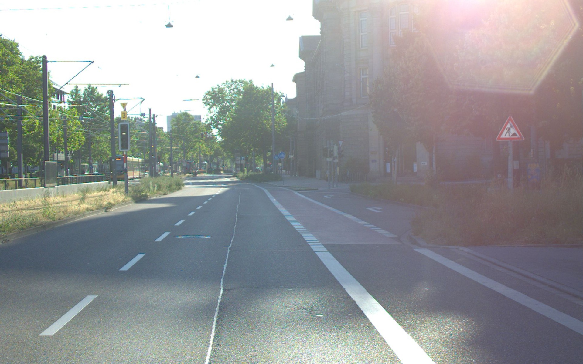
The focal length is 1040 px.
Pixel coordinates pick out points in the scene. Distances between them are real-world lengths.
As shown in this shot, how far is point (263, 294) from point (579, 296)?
3749 mm

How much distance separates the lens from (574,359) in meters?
8.24

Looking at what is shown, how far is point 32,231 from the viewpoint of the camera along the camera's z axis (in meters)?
22.5

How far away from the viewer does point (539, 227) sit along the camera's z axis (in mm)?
19841

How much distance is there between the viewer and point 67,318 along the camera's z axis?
10.4 m

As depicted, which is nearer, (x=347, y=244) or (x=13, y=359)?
(x=13, y=359)

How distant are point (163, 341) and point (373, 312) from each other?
268 centimetres

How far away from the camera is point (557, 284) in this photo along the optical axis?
43.4 ft

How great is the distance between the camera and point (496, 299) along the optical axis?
12.0m

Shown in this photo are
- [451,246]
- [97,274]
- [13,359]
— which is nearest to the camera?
[13,359]

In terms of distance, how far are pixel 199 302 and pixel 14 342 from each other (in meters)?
3.03

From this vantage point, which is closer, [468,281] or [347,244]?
[468,281]

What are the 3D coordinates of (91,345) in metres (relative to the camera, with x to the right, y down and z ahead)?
(-1.70, 1.43, 8.94)

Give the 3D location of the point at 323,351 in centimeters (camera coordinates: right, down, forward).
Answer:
(29, 144, 872)

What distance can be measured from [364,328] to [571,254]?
25.8 feet

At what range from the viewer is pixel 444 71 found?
46836 mm

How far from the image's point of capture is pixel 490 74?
32.8 metres

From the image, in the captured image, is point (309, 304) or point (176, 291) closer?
point (309, 304)

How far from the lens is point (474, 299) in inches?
474

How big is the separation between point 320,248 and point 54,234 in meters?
6.90

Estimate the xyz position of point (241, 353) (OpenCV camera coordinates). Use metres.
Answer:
(-0.39, 1.42, 8.48)

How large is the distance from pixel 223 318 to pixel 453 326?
2.30 m

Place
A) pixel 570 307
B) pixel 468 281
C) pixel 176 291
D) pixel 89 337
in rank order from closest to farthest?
pixel 89 337 < pixel 570 307 < pixel 176 291 < pixel 468 281
